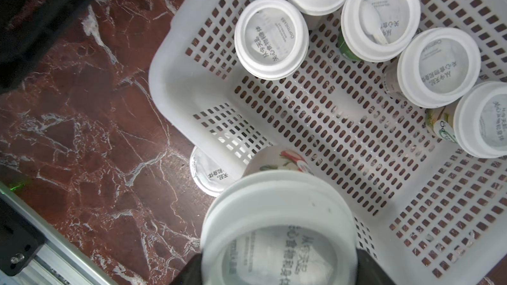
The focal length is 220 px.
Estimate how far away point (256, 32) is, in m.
0.210
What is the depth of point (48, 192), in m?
0.310
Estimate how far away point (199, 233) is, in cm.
31.3
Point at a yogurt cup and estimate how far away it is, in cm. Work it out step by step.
Pixel: (279, 268)
Edges: (201, 239), (355, 239)
Apparent size = 355 - 201 = 154 px
Physical size ≈ 6.2 cm
Depth = focal length · physical size / apparent size = 220 · 6.2 / 154 = 8.9 cm
